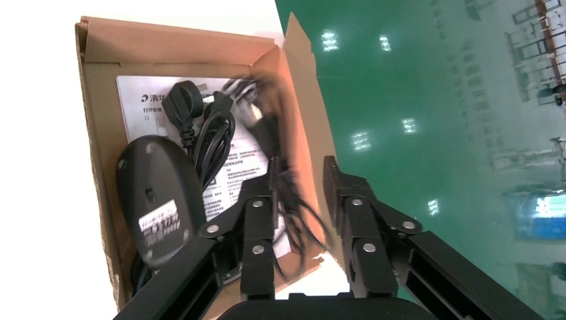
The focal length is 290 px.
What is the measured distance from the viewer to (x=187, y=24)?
0.328m

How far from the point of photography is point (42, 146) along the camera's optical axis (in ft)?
0.757

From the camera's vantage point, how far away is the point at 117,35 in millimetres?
230

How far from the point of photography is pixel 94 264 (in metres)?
0.240

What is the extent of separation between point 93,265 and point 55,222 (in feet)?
0.151

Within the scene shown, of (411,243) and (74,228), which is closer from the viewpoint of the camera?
(411,243)

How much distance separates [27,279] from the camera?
0.214 m

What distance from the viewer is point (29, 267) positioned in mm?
215

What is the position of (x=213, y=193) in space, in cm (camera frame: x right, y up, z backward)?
(-7.5, -3.2, -30.9)

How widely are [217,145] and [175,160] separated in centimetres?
6.4

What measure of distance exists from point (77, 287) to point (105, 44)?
19.8 cm

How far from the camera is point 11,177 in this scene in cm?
21.7

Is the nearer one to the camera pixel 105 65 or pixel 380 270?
pixel 380 270

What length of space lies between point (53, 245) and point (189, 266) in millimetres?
216

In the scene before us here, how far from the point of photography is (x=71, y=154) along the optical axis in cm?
24.2

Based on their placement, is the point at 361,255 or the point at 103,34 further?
the point at 103,34

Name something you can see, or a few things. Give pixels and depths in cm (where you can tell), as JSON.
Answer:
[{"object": "printed leaflet", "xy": [140, 90], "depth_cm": 27.7}, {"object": "cable", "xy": [214, 143]}, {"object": "box", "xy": [173, 39], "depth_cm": 26.2}]

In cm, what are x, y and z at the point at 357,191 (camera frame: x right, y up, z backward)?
(2.9, -1.1, -11.8)
